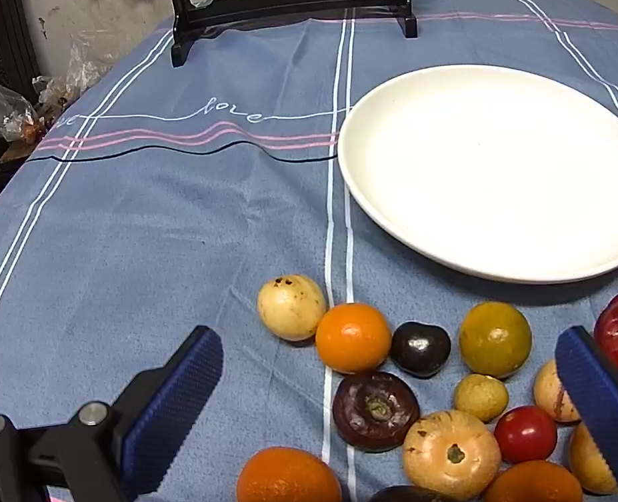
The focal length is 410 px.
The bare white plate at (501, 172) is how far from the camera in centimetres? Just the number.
29.1
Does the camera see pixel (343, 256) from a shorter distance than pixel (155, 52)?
Yes
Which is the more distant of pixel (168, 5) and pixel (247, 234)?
pixel (168, 5)
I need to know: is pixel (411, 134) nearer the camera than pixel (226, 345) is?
No
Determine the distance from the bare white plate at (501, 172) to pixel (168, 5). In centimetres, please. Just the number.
127.4
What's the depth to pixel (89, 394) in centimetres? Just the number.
22.4
